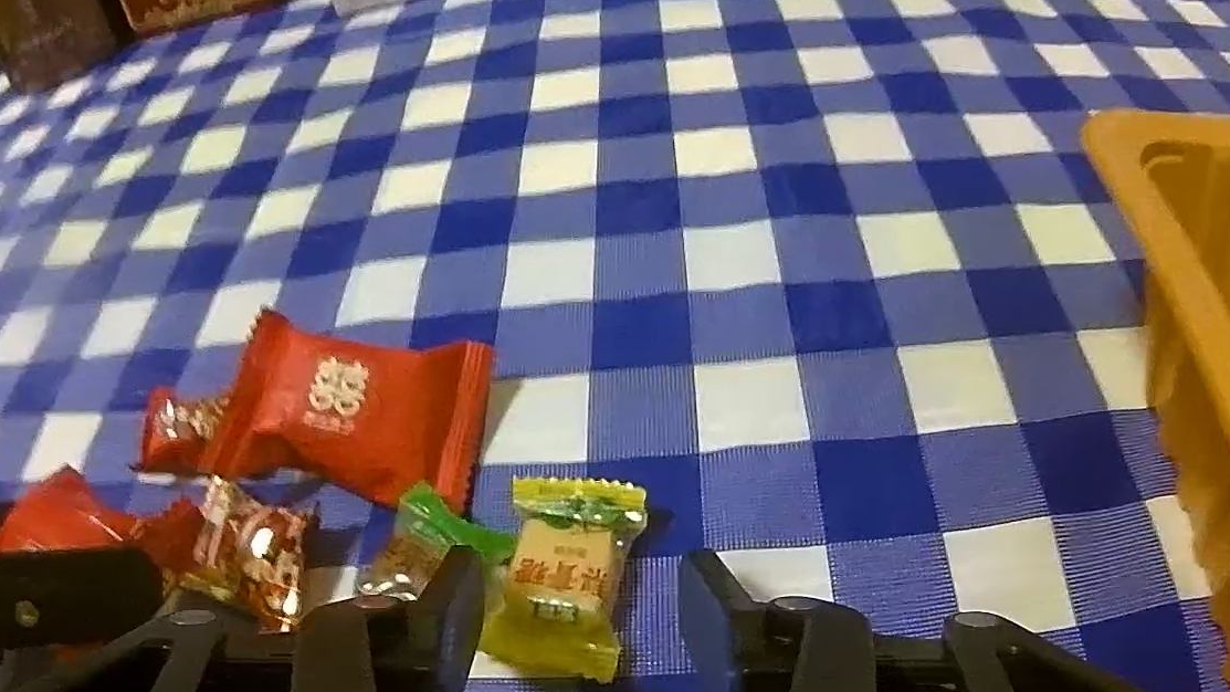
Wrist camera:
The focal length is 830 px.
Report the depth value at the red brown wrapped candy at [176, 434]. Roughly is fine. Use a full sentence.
From the lens, the red brown wrapped candy at [176, 434] is about 213 mm away.
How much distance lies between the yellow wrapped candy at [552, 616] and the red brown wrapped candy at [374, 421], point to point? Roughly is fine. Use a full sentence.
The segment joining the yellow wrapped candy at [552, 616] and the red brown wrapped candy at [374, 421] has a length of 65 mm.
